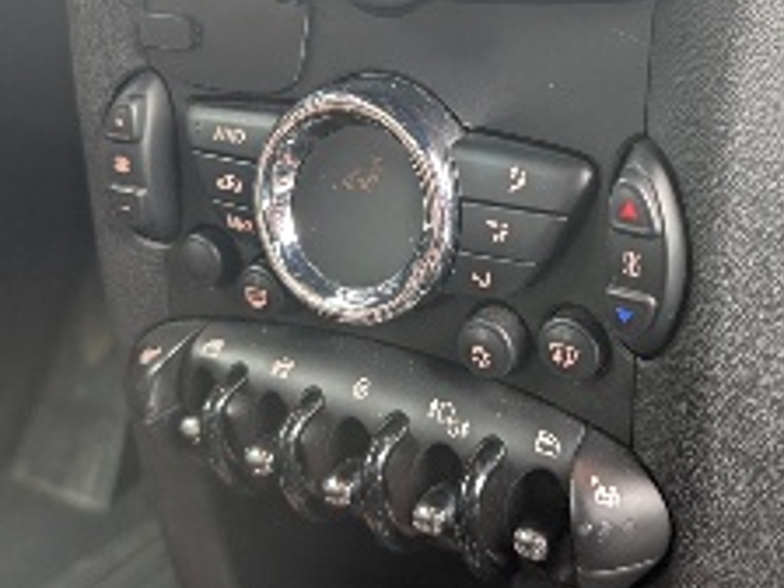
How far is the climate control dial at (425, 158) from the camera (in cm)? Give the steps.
Edges: (362, 73), (362, 326)
True size ≈ 6.6 cm
Size in the image = 326 - 73 = 253 px
Focal length ≈ 1010 px
Distance from the camera = focal length × true size / size in the image = 1010 × 6.6 / 253 = 26.3 cm
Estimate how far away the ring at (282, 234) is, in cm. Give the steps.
Edges: (362, 73), (362, 326)
True size ≈ 6.6 cm
Size in the image = 326 - 73 = 253 px
Distance from the camera = focal length × true size / size in the image = 1010 × 6.6 / 253 = 26.3 cm
